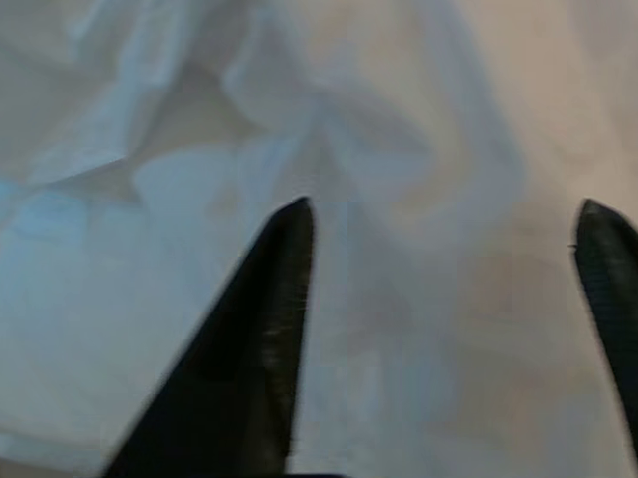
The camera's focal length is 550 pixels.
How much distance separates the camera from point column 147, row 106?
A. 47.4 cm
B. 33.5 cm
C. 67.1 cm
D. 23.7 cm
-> B.
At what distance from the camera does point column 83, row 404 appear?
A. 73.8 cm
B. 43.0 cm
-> B.
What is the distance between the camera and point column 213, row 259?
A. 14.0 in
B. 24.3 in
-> A.
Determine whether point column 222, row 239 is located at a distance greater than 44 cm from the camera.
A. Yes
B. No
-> B.
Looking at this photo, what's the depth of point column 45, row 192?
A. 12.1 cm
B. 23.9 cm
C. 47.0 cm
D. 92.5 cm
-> C.
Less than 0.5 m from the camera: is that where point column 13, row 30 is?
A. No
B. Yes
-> B.
